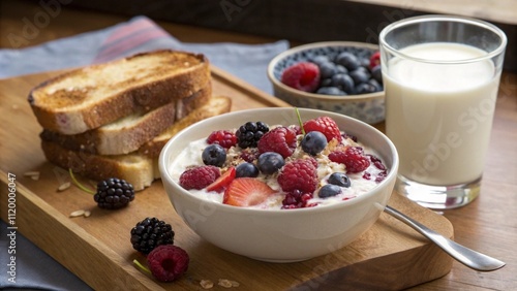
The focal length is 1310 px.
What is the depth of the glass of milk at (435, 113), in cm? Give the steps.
Endpoints: (443, 15), (443, 209)
Physical size: about 12.8 cm
Size in pixels = 209 - 15 = 194 px
Distance = focal length * physical size / size in pixels = 1310 * 12.8 / 194 = 86.4 cm
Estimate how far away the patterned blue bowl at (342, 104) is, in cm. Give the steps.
Endpoints: (273, 92), (384, 92)
Physical size: about 8.1 cm
Size in pixels = 384 - 273 = 111 px
Distance = focal length * physical size / size in pixels = 1310 * 8.1 / 111 = 95.6 cm
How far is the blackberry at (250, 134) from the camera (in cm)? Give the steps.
Endpoints: (236, 131), (268, 131)
Physical size: about 2.0 cm
Size in pixels = 268 - 236 = 32 px
Distance = focal length * physical size / size in pixels = 1310 * 2.0 / 32 = 81.9 cm
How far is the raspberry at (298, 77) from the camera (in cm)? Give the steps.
Endpoints: (281, 76), (320, 76)
Physical size: about 2.9 cm
Size in pixels = 320 - 281 = 39 px
Distance = focal length * physical size / size in pixels = 1310 * 2.9 / 39 = 97.4 cm
